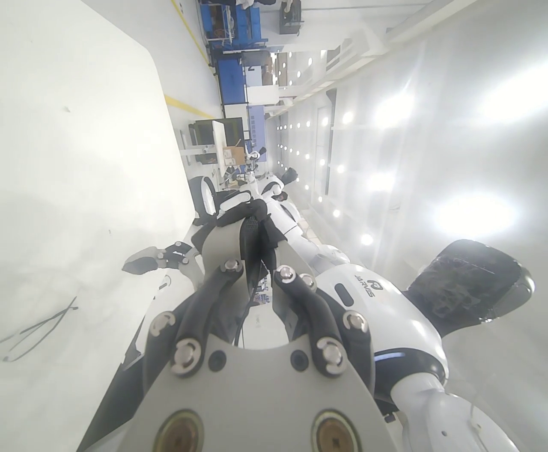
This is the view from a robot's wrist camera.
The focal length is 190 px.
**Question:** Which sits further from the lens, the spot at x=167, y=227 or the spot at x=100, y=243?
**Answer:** the spot at x=167, y=227

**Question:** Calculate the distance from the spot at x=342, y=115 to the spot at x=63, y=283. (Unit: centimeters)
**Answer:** approximately 665.6 cm

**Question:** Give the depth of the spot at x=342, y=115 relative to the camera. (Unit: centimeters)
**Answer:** approximately 550.1 cm

